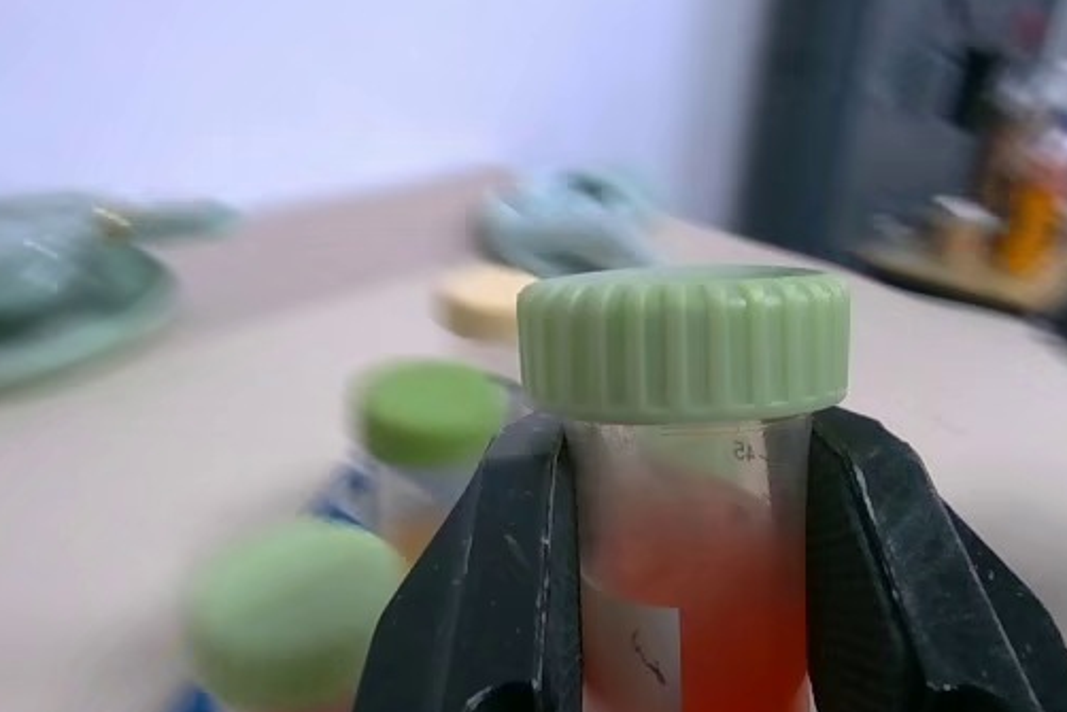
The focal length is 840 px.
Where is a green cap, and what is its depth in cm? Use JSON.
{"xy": [732, 343], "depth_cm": 7.4}
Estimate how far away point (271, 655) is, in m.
0.127
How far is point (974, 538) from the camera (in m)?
0.070
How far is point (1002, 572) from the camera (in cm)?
6.7
